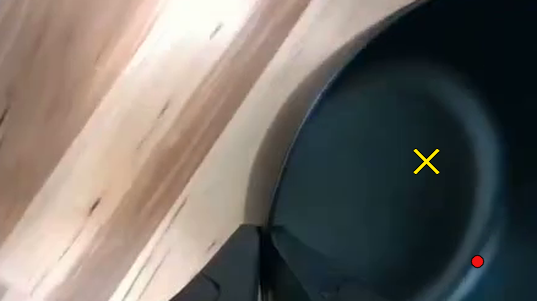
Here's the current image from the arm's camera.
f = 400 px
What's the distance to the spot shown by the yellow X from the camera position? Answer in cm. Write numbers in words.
seventeen centimetres
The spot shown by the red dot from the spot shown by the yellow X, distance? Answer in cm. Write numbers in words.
five centimetres
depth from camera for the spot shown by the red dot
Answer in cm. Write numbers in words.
eighteen centimetres
